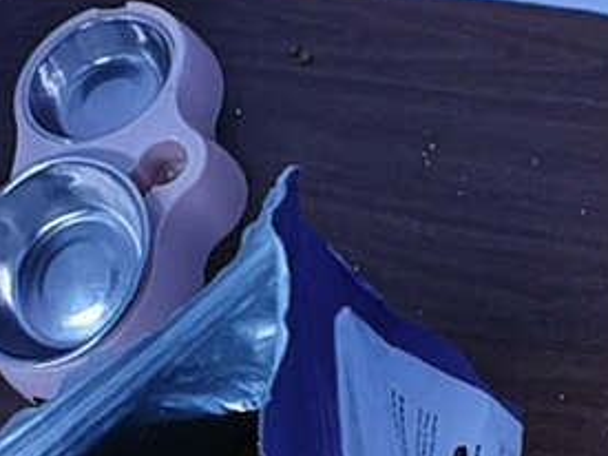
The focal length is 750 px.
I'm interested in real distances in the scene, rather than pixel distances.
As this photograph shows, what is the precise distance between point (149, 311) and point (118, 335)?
0.025 m

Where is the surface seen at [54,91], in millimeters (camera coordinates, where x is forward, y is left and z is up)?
(547, 191, 104)

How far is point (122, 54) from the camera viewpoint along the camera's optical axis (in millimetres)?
558

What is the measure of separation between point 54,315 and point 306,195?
0.185m

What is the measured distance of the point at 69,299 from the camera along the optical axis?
0.475 meters

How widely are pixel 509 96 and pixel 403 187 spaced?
104mm

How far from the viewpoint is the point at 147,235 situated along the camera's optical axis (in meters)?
0.431

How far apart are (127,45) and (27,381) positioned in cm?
26.4

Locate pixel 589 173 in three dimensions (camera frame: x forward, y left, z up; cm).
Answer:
(46.9, -18.7, 3.6)

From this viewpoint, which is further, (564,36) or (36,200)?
(564,36)

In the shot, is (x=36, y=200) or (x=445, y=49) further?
(x=445, y=49)

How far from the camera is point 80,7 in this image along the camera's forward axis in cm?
63.3

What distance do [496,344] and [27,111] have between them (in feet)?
1.185

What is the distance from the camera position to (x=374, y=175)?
0.498m

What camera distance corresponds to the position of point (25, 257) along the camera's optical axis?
483mm

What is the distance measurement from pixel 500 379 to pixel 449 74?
22.4 cm

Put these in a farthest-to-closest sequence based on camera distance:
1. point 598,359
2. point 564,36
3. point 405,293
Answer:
1. point 564,36
2. point 405,293
3. point 598,359

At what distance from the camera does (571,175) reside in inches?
18.53

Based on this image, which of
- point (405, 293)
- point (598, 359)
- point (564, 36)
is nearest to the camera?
point (598, 359)

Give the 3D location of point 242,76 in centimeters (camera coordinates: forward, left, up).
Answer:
(55.9, 4.7, 11.4)

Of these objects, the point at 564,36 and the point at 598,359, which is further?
the point at 564,36

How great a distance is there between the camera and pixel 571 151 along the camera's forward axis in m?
0.479

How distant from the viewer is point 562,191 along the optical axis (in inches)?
18.38
